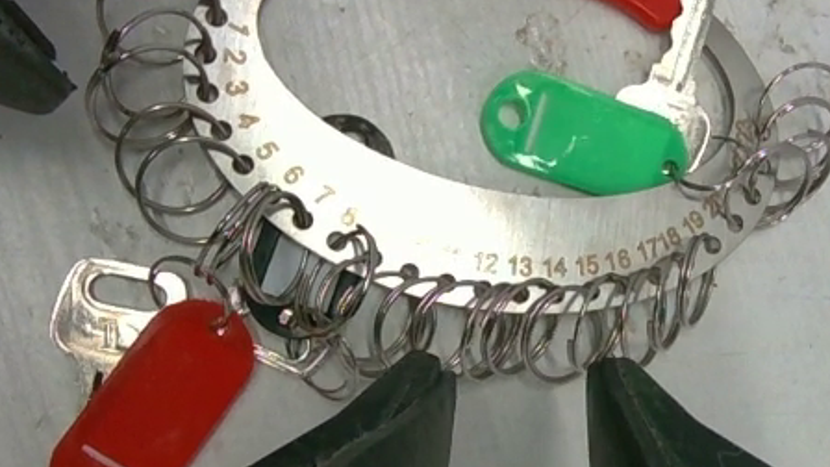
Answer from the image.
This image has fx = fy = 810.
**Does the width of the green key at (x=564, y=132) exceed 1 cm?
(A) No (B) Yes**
(B)

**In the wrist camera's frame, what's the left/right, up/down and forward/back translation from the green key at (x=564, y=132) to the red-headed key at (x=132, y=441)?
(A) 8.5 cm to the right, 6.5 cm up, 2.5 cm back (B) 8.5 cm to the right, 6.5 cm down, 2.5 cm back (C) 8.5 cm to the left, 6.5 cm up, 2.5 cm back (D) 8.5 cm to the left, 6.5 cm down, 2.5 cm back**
(D)

